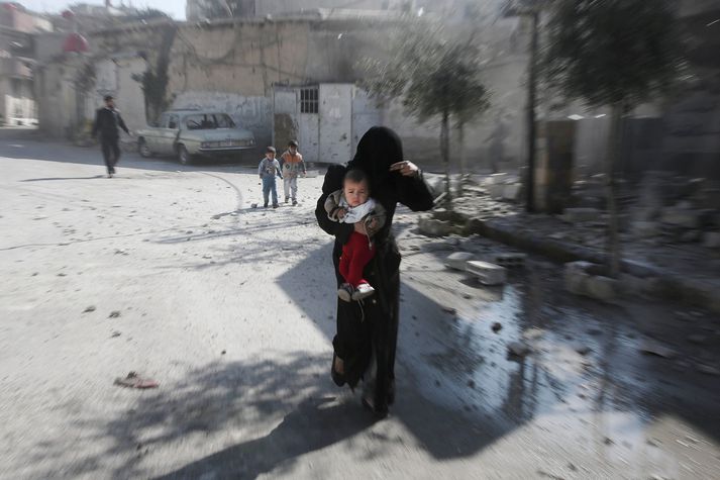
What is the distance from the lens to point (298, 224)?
9.46m

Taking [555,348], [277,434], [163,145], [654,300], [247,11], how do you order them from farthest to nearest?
[247,11]
[163,145]
[654,300]
[555,348]
[277,434]

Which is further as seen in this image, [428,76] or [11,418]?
[428,76]

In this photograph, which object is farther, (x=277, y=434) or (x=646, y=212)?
(x=646, y=212)

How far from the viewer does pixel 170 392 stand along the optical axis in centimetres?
350

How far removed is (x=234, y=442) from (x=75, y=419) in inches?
36.3

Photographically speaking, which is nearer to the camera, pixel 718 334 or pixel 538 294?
pixel 718 334

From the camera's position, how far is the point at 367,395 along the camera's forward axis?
3291 millimetres

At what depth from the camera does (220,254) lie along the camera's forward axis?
7.34m

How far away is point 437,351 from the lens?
14.2ft

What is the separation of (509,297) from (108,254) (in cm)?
481

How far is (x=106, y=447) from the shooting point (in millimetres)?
2867

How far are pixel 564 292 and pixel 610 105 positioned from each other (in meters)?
1.88

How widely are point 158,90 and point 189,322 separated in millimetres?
22658

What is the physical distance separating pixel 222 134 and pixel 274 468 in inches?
705

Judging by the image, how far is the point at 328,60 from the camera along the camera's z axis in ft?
68.1

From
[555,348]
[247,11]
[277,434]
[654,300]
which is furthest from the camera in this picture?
[247,11]

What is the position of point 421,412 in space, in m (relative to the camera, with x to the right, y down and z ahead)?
(0.35, 0.99, 3.32)

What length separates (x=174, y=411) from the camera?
3260 mm

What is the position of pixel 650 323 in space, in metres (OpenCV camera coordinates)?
(2.49, 0.72, 4.97)

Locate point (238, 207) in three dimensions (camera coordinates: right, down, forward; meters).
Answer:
(-2.31, -0.61, 11.06)

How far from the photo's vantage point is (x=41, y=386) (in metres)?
3.53

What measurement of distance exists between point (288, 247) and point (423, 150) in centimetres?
1224
